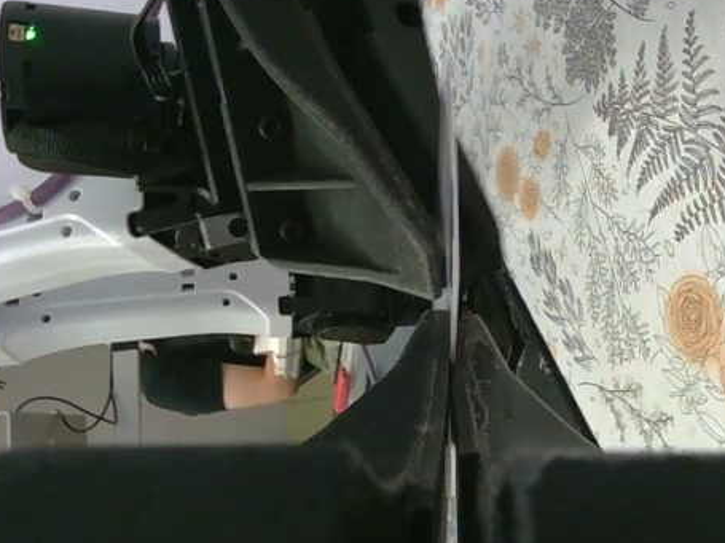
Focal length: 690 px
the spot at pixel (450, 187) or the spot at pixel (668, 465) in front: The spot at pixel (668, 465)
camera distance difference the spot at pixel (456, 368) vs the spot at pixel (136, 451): 0.071 metres
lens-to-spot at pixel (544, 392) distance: 0.445 metres
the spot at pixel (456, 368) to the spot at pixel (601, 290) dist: 0.293 metres
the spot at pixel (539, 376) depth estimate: 0.451 metres
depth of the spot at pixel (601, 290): 0.375 metres
